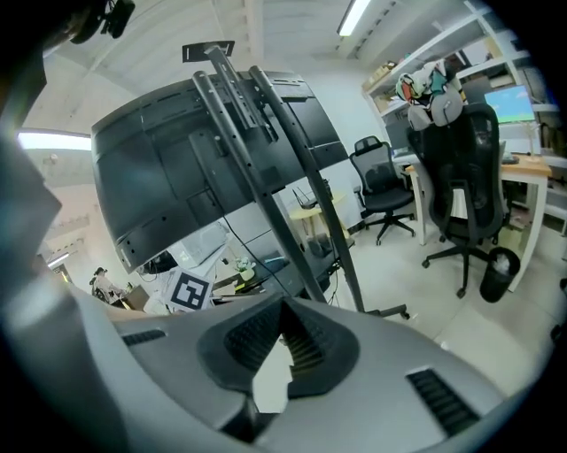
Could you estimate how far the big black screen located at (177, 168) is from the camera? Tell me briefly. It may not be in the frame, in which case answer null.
Estimated at 13.8 in.
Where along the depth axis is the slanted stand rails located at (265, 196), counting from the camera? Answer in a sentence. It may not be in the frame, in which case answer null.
Its depth is about 14.2 in.
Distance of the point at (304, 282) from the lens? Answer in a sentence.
The depth is 17.6 in.
